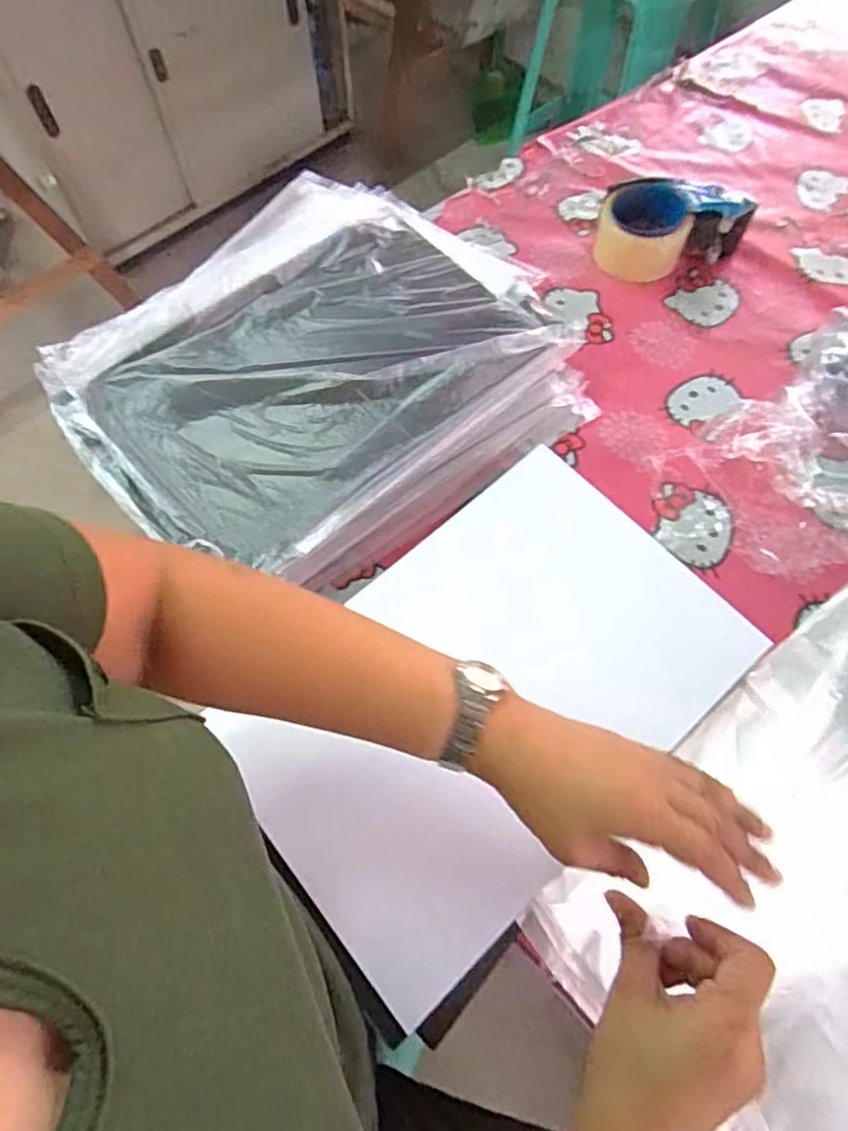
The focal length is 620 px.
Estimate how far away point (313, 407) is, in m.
0.56
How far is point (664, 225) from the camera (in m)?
0.66
